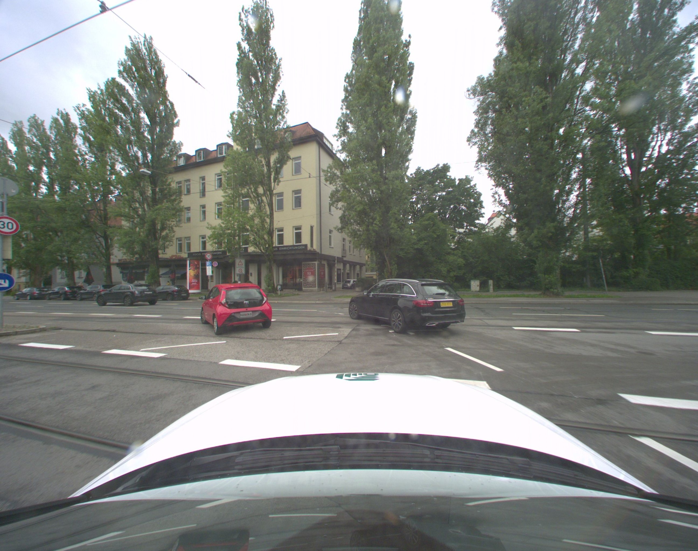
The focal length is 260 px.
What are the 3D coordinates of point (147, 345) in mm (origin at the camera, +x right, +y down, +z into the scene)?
(-4951, 1706, 6275)

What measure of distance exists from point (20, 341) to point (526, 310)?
56.0 feet

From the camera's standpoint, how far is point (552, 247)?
1762 centimetres

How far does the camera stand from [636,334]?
645 centimetres

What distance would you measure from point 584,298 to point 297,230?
32916 mm

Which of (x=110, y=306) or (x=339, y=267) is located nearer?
(x=110, y=306)

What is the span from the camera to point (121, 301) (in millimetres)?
17477

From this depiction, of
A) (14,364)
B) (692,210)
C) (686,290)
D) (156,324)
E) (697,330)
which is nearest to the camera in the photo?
(14,364)

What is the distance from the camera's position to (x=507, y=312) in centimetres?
1079

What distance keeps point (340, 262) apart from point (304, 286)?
773 centimetres

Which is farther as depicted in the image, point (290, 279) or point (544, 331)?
point (290, 279)

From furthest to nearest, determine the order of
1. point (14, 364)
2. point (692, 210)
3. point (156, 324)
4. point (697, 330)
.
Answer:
point (692, 210)
point (156, 324)
point (697, 330)
point (14, 364)

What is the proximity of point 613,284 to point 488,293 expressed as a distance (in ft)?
42.1

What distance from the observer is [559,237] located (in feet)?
58.0

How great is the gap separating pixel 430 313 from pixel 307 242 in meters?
26.4

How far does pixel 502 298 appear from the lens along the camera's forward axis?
17.3 m

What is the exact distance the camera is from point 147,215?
2756cm

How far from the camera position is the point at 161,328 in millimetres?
8679

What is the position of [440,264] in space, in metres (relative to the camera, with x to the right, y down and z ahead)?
(8.55, -0.91, 25.91)

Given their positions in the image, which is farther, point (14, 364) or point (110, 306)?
point (110, 306)

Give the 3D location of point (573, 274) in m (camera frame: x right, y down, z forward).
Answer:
(21.05, 0.05, 25.03)

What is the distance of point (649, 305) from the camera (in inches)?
509

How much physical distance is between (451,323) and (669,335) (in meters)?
5.20
